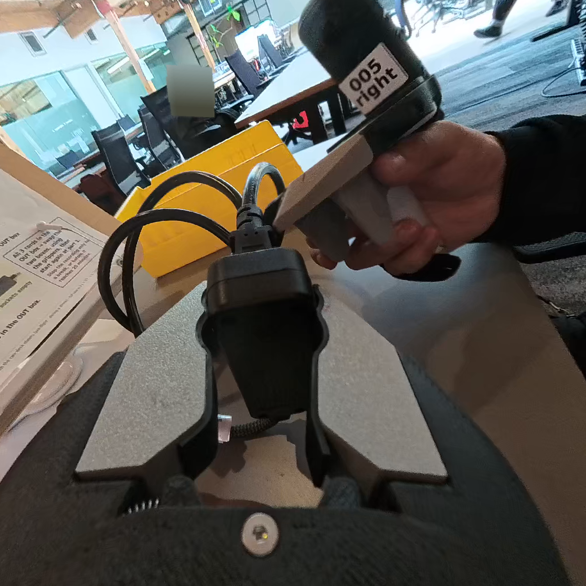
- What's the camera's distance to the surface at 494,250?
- 11.4 inches
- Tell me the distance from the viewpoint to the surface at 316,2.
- 8.4 inches
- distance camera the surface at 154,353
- 3.4 inches
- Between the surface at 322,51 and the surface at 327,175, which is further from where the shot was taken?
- The surface at 322,51
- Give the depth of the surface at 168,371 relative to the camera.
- 3.2 inches
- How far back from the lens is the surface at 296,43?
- 207.5 inches
